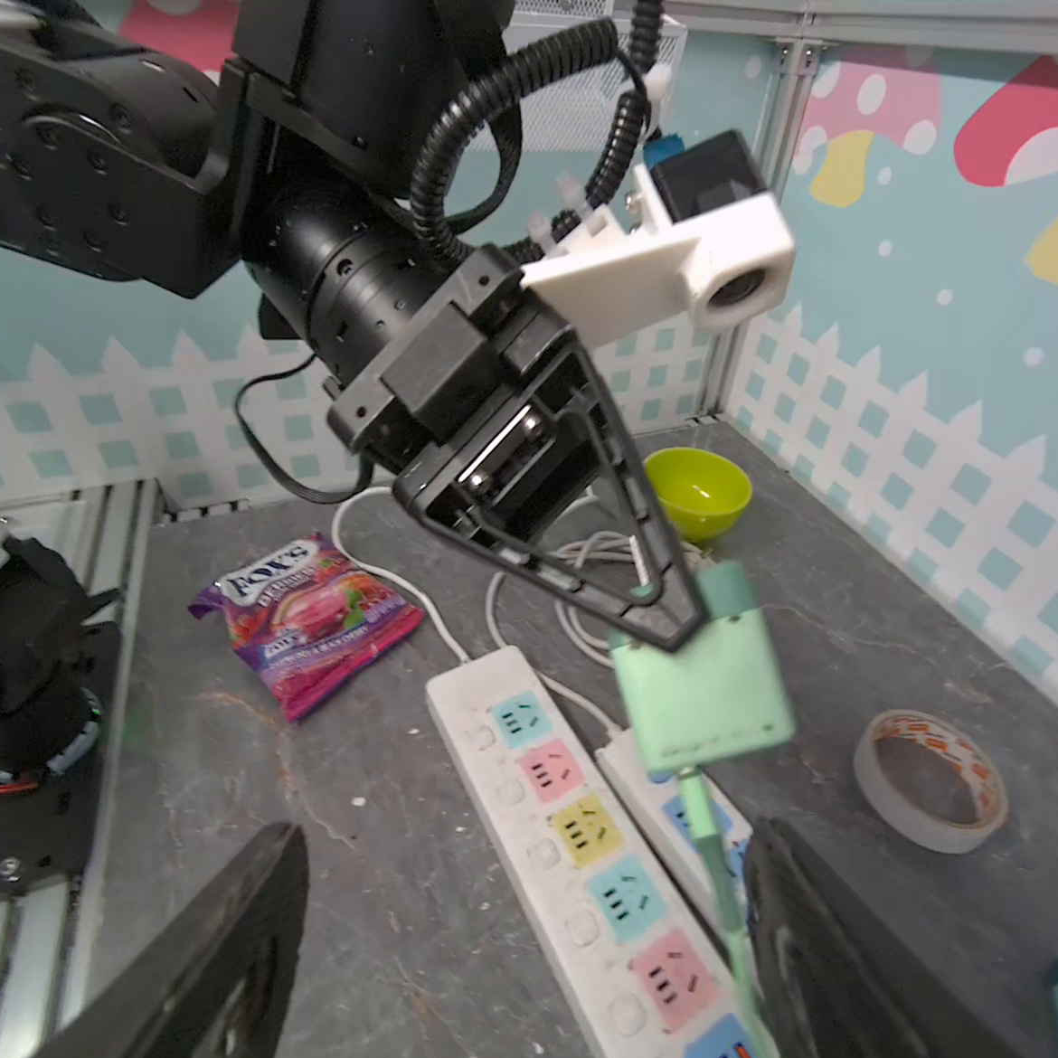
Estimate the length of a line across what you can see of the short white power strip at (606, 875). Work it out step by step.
Physical span ≈ 8.1 cm
Endpoints: (527, 913), (651, 854)
Span in the image = sqrt((651 - 527)^2 + (913 - 854)^2) = 137 px
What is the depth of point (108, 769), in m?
0.42
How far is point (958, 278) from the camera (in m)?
0.56
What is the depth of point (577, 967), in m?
0.32
